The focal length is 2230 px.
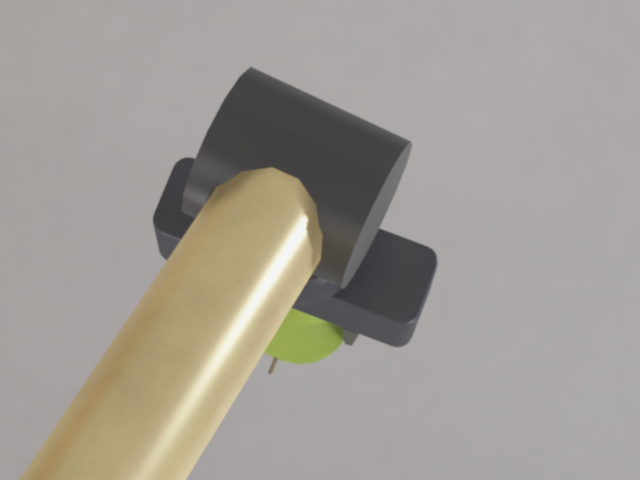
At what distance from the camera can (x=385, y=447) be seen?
2.496 m

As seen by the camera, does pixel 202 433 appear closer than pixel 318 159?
Yes

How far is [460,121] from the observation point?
8.539 feet

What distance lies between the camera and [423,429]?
250.2 centimetres

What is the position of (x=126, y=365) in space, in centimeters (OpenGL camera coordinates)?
(-7.7, -5.0, -89.2)

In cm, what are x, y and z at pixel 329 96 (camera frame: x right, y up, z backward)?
(1.1, 16.8, -261.0)

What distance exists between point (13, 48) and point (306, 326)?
1427 millimetres

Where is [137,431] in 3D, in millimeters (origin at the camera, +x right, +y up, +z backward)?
(-71, -75, -871)

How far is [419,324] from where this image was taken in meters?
2.536

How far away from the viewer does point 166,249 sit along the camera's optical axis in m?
1.147

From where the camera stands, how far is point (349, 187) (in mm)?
964

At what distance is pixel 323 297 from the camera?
1098 millimetres

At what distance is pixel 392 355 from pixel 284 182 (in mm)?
1573

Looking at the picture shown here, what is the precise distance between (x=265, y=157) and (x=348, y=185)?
3.8 cm

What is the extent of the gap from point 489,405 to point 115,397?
1658 millimetres

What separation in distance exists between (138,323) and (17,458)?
1.613 m

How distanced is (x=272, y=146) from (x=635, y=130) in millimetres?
1681

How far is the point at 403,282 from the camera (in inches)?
43.75

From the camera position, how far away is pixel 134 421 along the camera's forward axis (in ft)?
2.865

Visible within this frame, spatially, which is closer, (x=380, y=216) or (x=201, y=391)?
(x=201, y=391)

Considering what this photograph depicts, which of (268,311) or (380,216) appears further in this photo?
(380,216)
